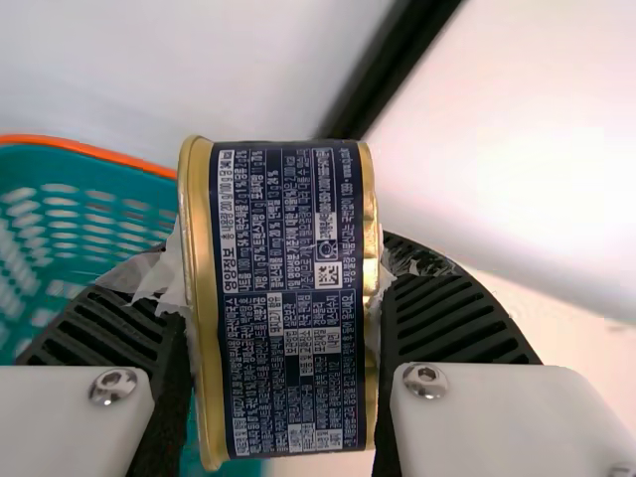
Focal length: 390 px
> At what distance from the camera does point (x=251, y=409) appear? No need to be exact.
10 centimetres or so.
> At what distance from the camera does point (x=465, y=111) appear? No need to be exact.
43 centimetres or so.
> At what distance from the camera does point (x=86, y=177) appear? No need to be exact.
36 centimetres or so.
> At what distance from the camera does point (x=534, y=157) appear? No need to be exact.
47 centimetres or so.
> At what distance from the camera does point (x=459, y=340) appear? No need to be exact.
8 centimetres or so.
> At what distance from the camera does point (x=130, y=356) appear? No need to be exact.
8 centimetres or so.
